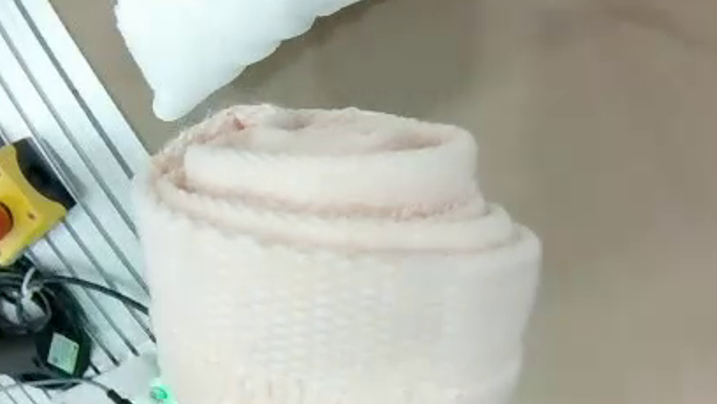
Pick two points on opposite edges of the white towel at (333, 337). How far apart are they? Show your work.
Real size ~ 5.8 cm
Endpoints: (153, 306), (517, 369)
Apparent size = sqrt((517 - 153)**2 + (369 - 306)**2) = 369 px
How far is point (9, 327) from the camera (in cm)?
57.5
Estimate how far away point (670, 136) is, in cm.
30.1
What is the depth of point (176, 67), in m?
0.257
